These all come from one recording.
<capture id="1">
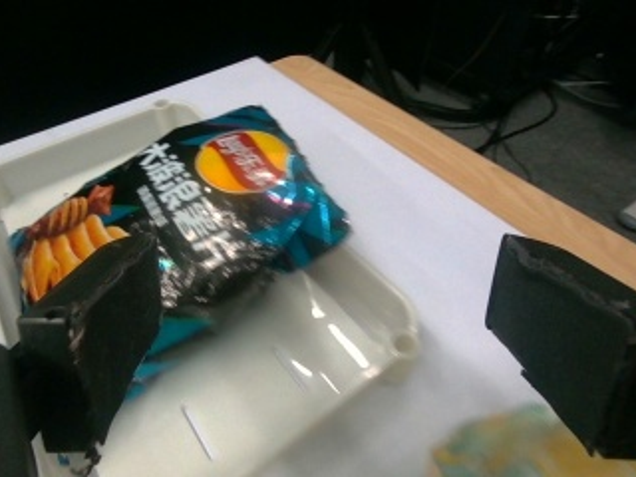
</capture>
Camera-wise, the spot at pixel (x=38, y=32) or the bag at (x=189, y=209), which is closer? the bag at (x=189, y=209)
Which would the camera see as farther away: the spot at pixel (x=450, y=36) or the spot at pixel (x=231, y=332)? the spot at pixel (x=450, y=36)
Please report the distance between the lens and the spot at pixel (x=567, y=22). 150.8 centimetres
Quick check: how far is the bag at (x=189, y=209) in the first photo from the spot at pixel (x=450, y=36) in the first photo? 135.1 centimetres
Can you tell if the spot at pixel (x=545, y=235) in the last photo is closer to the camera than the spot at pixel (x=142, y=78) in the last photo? yes
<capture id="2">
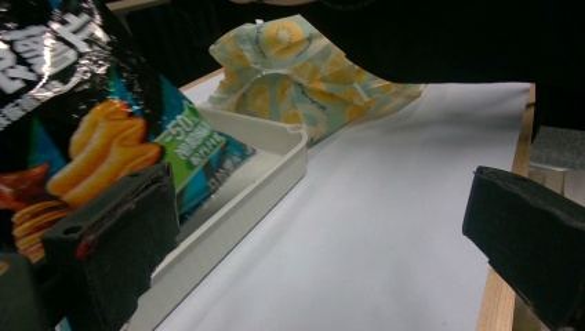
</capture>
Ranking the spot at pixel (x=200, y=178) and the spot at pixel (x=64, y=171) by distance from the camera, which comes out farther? the spot at pixel (x=200, y=178)
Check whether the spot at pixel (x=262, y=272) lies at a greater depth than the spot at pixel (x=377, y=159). no
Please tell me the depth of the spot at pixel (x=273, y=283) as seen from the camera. 19.9 centimetres
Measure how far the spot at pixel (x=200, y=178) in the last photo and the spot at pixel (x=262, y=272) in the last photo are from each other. 8.1 centimetres
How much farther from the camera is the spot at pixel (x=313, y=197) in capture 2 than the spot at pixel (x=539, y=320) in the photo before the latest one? 17.9 centimetres
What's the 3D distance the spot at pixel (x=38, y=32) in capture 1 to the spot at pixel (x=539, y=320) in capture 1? 108.4 centimetres
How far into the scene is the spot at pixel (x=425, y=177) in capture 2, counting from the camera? 26.6 centimetres
